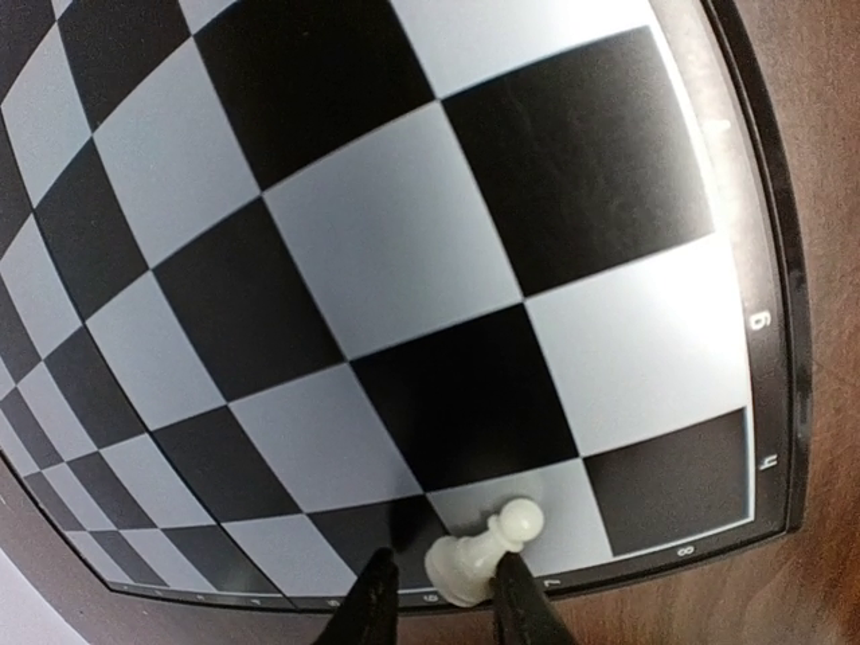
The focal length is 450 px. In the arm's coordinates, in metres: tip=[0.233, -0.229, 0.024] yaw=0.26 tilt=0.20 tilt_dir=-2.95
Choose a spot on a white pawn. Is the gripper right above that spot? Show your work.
White pawn: at (461, 565)
Where the gripper would land: (446, 570)
Gap right in the image ≈ 0.005 m
Gap up in the image ≈ 0.010 m
Image right, in the arm's axes = (cos(yaw), sin(yaw)) = (cos(0.26), sin(0.26)) = (0.966, 0.257)
Image up, in the arm's axes = (-sin(yaw), cos(yaw)) = (-0.257, 0.966)
Move = gap right × image right + gap up × image up = 0.005 × (0.966, 0.257) + 0.010 × (-0.257, 0.966) = (0.002, 0.011) m
Target = tip + move = (0.233, -0.229) + (0.002, 0.011) = (0.235, -0.218) m
Length of the move = √(0.002² + 0.011²) = 0.011 m
Lined up (within 0.02 m)? 0.011 < 0.02, so yes
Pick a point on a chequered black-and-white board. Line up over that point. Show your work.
Chequered black-and-white board: at (363, 274)
Where the gripper would land: (446, 570)
Gap right in the image ≈ -0.013 m
Gap up in the image ≈ 0.067 m
Image right, in the arm's axes = (cos(yaw), sin(yaw)) = (cos(0.26), sin(0.26)) = (0.966, 0.257)
Image up, in the arm's axes = (-sin(yaw), cos(yaw)) = (-0.257, 0.966)
Move = gap right × image right + gap up × image up = -0.013 × (0.966, 0.257) + 0.067 × (-0.257, 0.966) = (-0.030, 0.061) m
Target = tip + move = (0.233, -0.229) + (-0.030, 0.061) = (0.203, -0.168) m
Length of the move = √((-0.030)² + 0.061²) = 0.068 m
Lined up already (within 0.02 m)? 0.068 ≥ 0.02, so no
